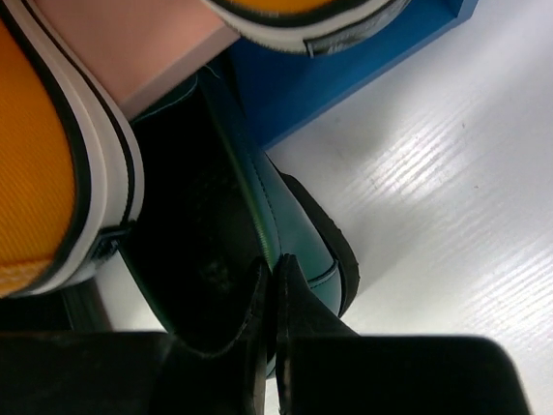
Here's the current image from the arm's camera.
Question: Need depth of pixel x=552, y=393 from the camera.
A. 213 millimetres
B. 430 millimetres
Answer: A

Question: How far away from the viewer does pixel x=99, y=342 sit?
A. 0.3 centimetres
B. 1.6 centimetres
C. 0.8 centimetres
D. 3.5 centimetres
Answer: D

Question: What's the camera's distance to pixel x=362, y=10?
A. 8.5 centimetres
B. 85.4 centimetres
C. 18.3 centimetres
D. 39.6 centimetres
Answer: A

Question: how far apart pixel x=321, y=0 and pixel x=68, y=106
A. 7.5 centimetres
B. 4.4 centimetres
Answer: A

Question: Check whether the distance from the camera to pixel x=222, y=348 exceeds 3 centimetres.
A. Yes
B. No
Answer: A

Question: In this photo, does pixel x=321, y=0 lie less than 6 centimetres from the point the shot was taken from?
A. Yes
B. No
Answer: B

